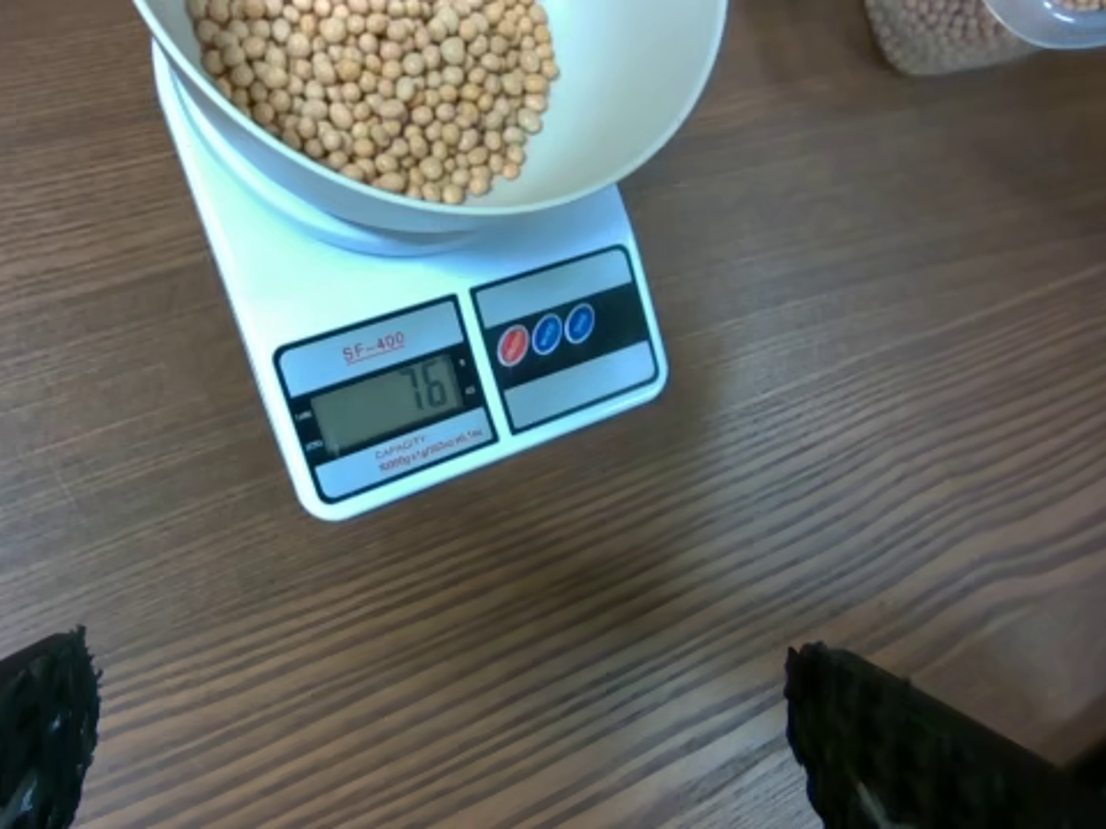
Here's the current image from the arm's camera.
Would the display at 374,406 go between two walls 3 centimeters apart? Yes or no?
Yes.

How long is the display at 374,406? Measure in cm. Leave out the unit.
5.0

